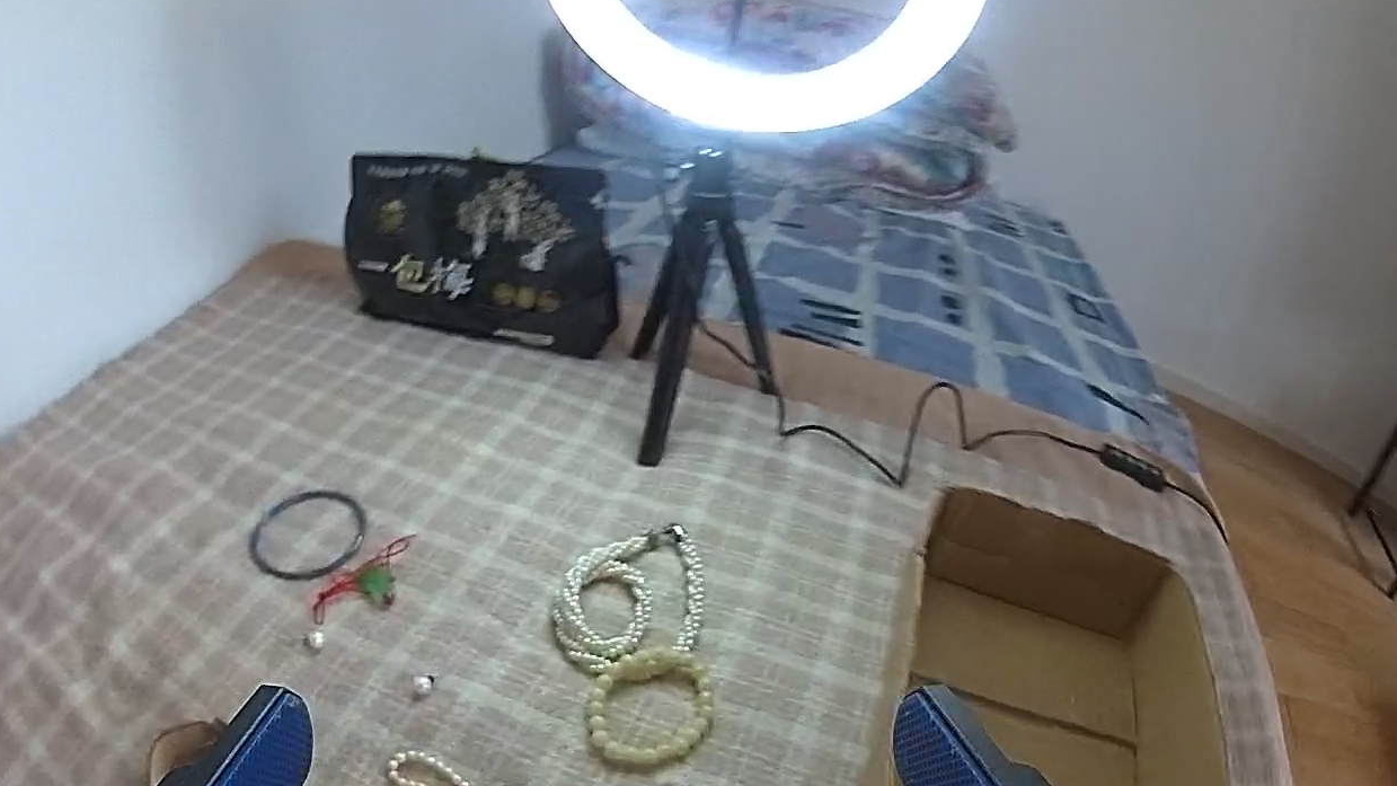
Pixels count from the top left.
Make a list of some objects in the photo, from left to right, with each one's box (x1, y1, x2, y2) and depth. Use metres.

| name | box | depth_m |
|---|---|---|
| black bag | [345, 156, 618, 357] | 0.517 |
| green pendant | [355, 563, 395, 608] | 0.353 |
| pearl necklace | [551, 524, 715, 769] | 0.327 |
| pale yellow bead bracelet | [585, 648, 715, 769] | 0.319 |

